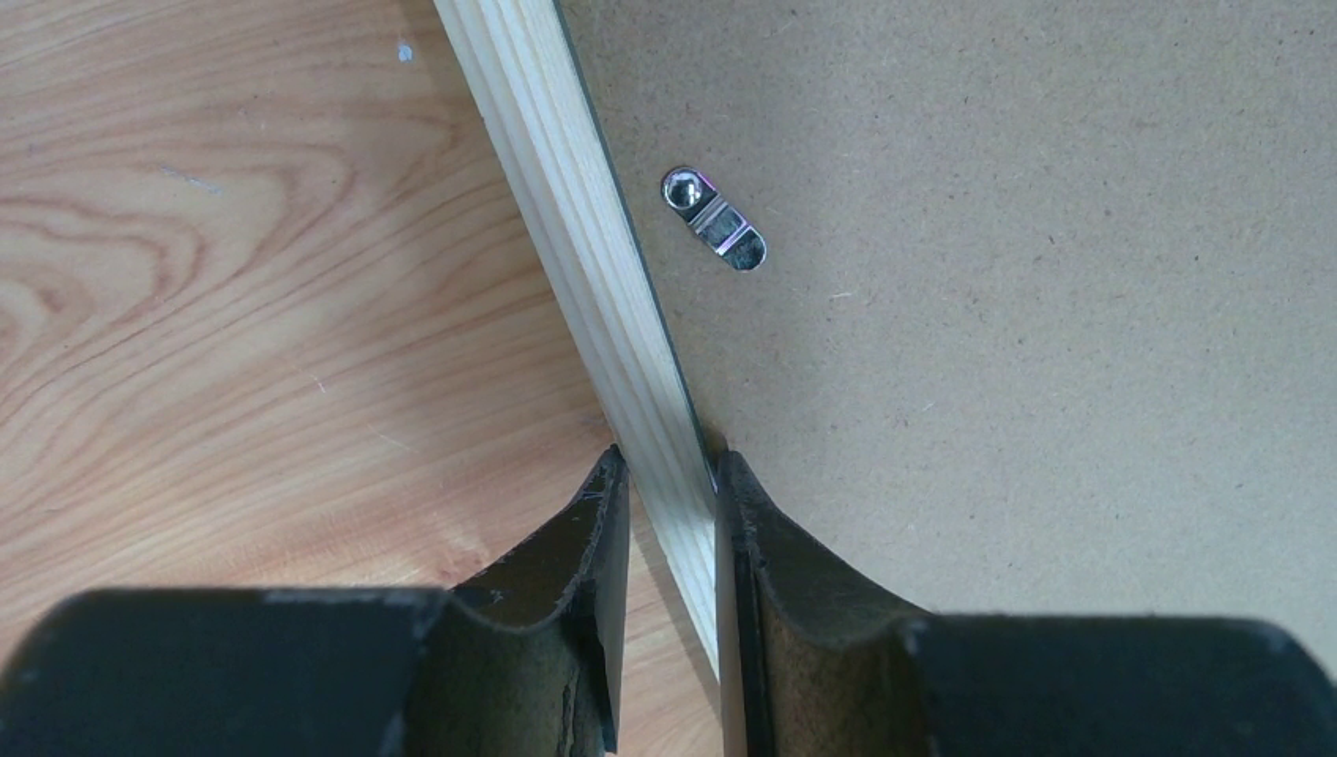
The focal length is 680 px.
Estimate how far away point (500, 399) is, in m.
0.145
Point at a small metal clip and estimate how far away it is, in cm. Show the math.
Position in the image: (716, 221)
Opposite edges: (668, 172), (757, 264)
Apparent size = √((757 − 668)² + (264 − 172)²) = 128 px
Actual size ≈ 2.5 cm
Distance = focal length × actual size ÷ apparent size = 680 × 2.5 ÷ 128 = 13.3 cm
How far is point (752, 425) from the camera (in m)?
0.155
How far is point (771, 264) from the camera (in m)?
0.135
